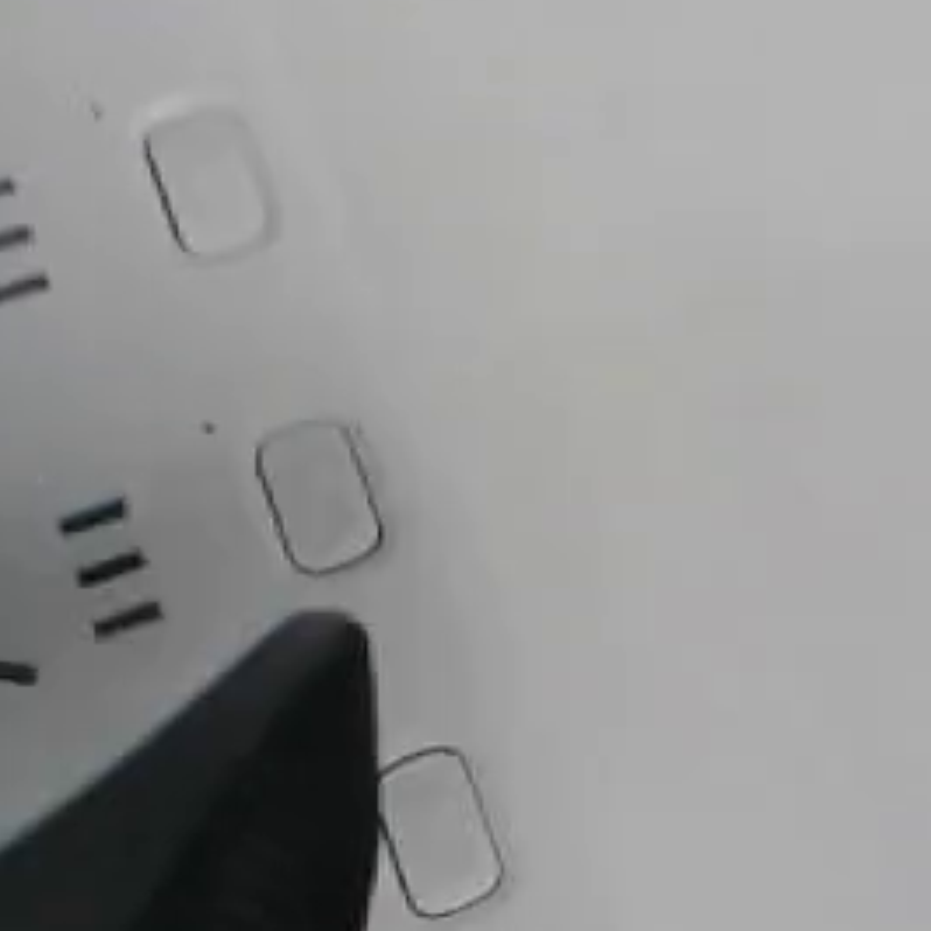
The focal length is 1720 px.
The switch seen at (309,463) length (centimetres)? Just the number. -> 1.8
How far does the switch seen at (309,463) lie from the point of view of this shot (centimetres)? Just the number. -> 20.9
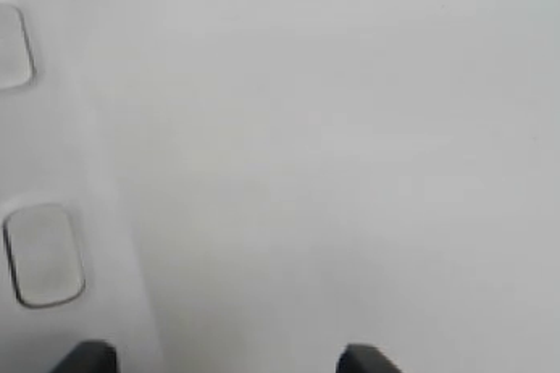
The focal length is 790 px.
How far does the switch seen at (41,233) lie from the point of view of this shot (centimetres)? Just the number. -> 14.1
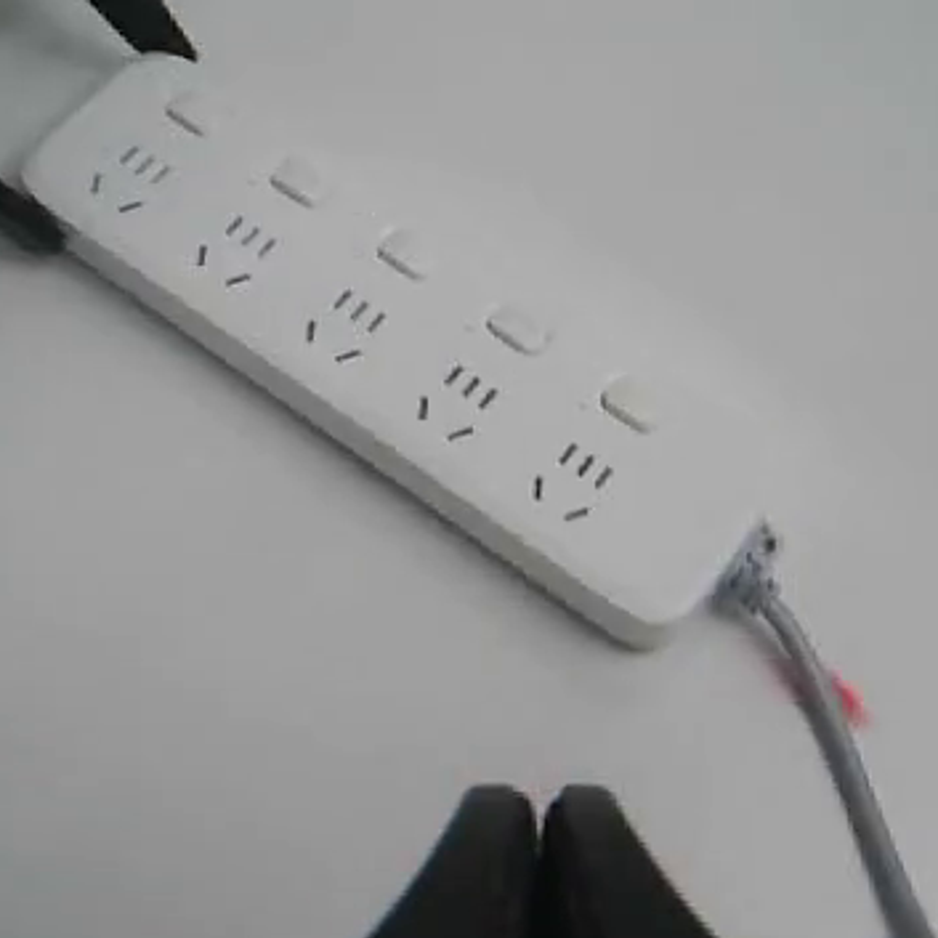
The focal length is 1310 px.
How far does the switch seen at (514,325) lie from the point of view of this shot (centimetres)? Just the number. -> 39.7
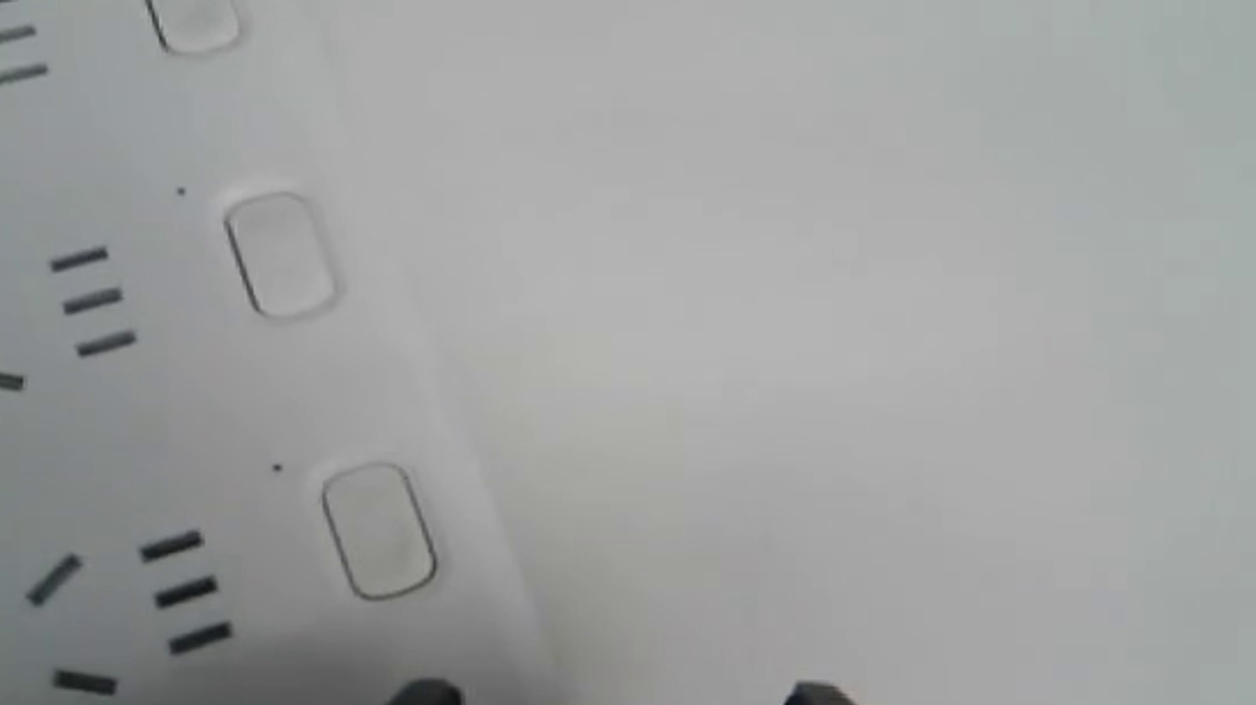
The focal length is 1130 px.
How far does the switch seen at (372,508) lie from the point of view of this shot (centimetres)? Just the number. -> 15.3
